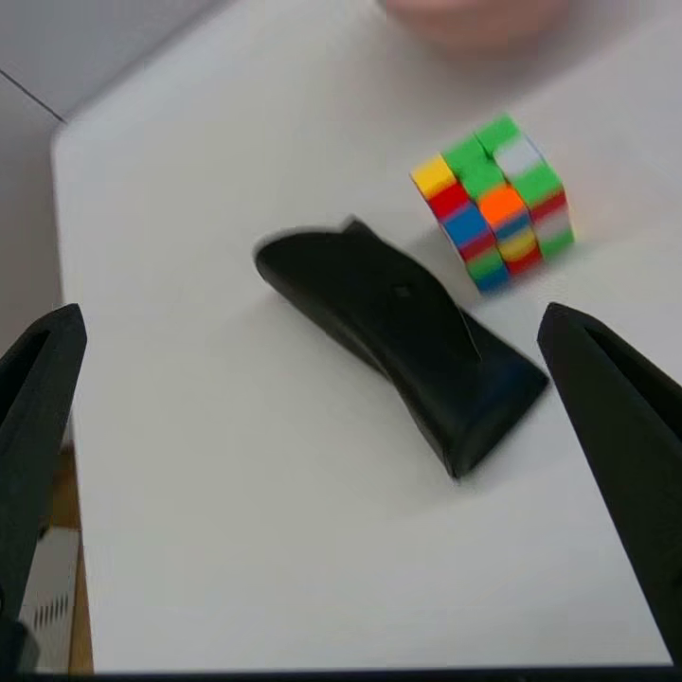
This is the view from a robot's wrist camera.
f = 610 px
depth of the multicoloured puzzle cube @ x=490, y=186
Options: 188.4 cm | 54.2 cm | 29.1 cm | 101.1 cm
29.1 cm
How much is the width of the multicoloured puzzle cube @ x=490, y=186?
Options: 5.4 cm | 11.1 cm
5.4 cm
